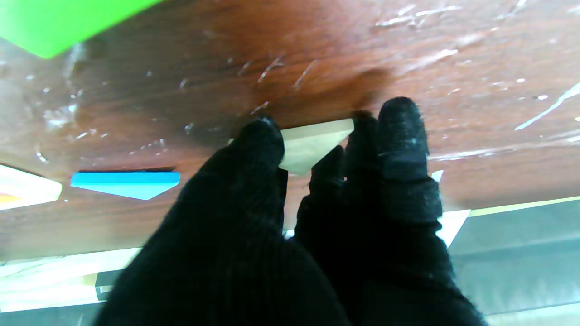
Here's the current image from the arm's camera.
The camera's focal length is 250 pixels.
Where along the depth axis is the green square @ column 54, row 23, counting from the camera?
2.4 inches
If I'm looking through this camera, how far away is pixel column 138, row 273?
2.1 inches
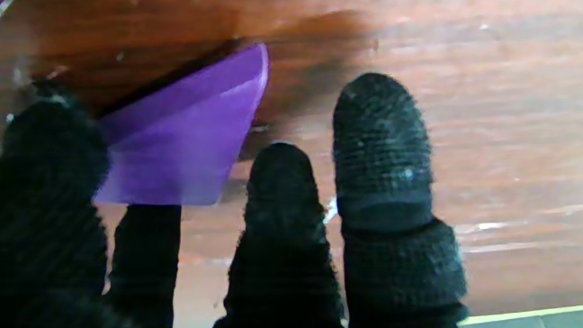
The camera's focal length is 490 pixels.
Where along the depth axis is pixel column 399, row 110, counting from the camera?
4.1 inches
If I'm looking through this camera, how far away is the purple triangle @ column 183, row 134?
4.4 inches
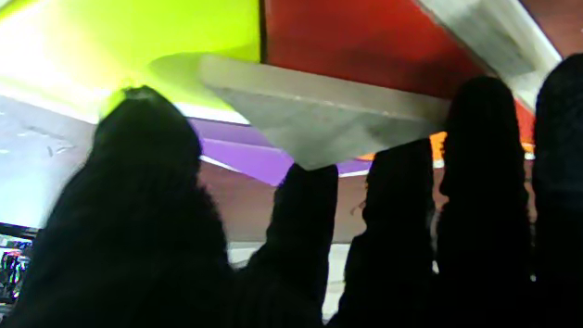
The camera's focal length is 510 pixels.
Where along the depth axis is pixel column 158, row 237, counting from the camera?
2.8 inches
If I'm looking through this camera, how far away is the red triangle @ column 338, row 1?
3.6 inches
